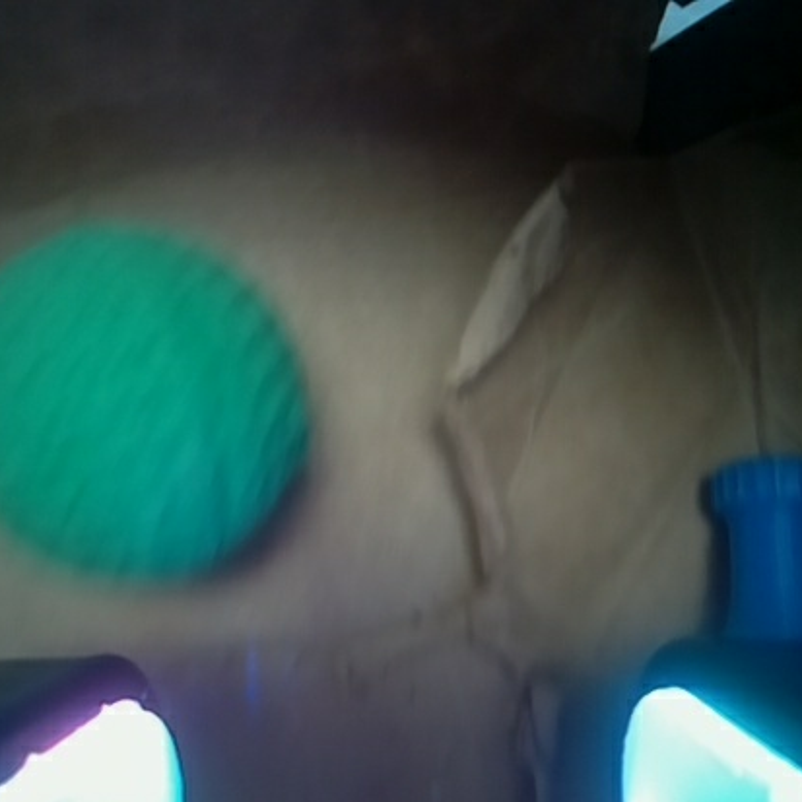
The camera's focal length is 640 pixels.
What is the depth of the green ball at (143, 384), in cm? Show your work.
Physical size ≈ 5.0 cm
Edge pixels: (5, 523), (245, 283)
Apparent size = √((245 - 5)² + (523 - 283)²) = 339 px
Depth = focal length × physical size / apparent size = 640 × 5.0 / 339 = 9.4 cm
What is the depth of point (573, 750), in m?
0.097
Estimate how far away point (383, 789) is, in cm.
9.3
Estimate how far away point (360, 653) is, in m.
0.095
